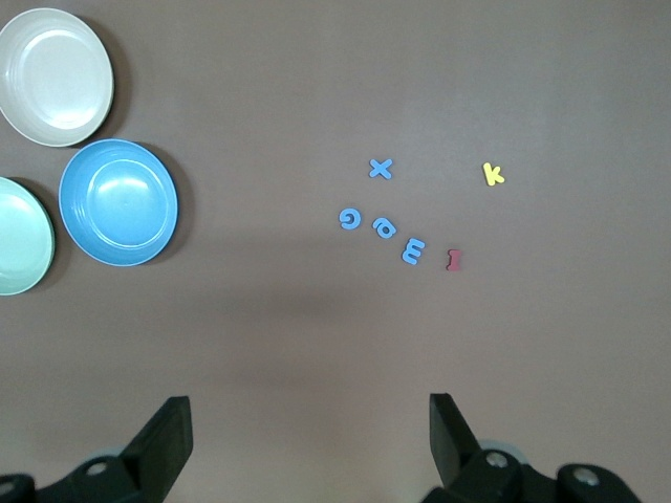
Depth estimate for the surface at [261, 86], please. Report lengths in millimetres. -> 598 mm.
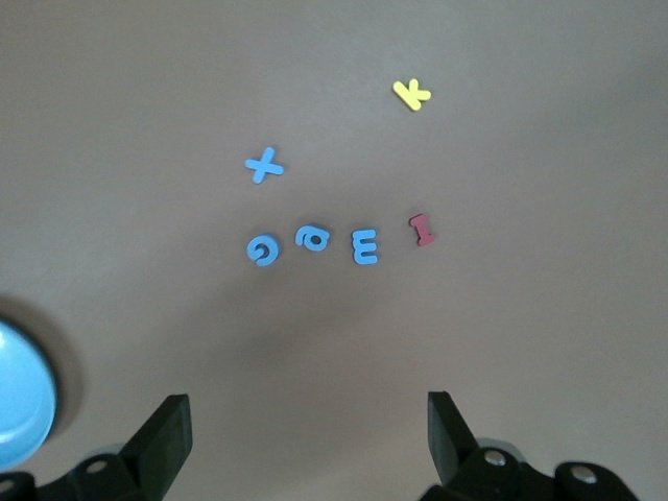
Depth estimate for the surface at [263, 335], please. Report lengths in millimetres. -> 451 mm.
